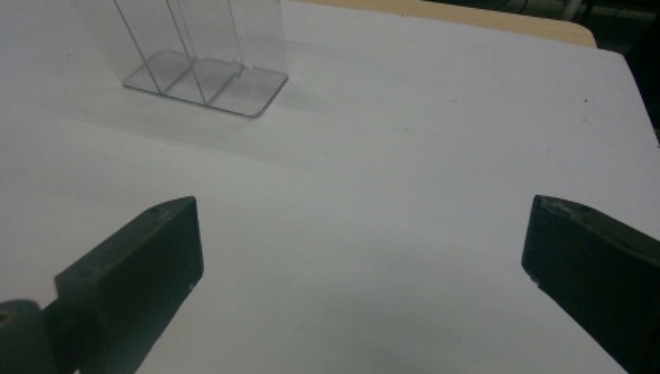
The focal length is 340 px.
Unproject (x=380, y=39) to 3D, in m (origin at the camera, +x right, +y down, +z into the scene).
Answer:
(0.047, -0.135, 0.311)

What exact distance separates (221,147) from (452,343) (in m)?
0.177

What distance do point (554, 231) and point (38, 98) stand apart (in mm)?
343

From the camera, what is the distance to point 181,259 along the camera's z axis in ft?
0.253

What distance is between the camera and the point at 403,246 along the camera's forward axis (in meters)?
0.180

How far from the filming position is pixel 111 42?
235 mm

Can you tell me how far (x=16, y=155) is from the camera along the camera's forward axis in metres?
0.224

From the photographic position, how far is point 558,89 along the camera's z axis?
0.866 feet

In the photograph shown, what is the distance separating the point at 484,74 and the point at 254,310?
0.251 meters

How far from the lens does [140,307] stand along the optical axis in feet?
0.213

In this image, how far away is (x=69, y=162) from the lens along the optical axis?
220 mm

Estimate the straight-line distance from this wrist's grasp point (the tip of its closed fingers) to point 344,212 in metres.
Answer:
0.082

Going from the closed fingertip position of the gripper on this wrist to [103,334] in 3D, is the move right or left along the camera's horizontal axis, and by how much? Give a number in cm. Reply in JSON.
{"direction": "left", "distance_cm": 4.7}

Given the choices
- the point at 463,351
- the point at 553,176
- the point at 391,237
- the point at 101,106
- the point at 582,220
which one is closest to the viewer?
the point at 582,220

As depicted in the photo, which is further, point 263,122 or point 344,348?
point 263,122

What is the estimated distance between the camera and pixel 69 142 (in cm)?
23.1

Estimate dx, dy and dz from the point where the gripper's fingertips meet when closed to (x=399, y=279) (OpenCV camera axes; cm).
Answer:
(2.6, 4.0, 5.7)

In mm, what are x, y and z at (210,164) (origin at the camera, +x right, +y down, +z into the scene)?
(-76, -14, 218)

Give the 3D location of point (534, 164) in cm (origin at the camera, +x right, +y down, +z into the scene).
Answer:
(13.2, -1.4, 21.6)

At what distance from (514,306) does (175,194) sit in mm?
193

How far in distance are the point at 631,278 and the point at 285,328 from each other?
12.9 centimetres

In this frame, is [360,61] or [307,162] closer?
[307,162]

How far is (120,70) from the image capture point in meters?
0.256

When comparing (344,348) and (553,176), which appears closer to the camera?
(344,348)

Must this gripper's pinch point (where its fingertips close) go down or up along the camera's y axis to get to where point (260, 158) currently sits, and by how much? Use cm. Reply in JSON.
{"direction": "up", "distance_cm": 2.5}

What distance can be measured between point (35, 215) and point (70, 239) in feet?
0.105

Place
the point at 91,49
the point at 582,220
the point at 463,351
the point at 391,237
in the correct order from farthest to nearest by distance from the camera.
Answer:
the point at 91,49 > the point at 391,237 > the point at 463,351 > the point at 582,220
